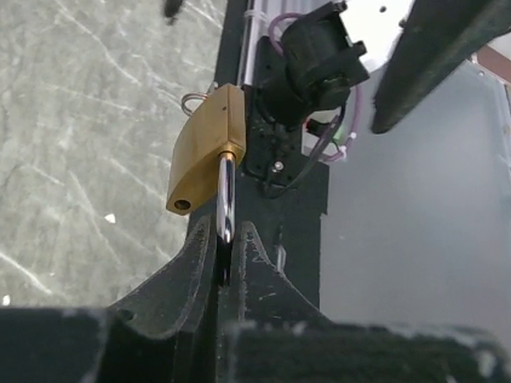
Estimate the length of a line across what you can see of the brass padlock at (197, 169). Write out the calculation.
True size ≈ 4.6 cm
Edges: (174, 212), (241, 91)
Size in the image = √((241 - 174)² + (212 - 91)²) = 138 px
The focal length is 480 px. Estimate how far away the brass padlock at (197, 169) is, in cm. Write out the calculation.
Distance = focal length · true size / size in the image = 480 · 4.6 / 138 = 16.0 cm
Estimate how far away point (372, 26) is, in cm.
43.0
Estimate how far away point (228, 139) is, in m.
0.141
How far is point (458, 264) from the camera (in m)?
0.630
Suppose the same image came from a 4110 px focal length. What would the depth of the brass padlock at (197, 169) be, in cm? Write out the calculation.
Distance = focal length · true size / size in the image = 4110 · 4.6 / 138 = 137.0 cm
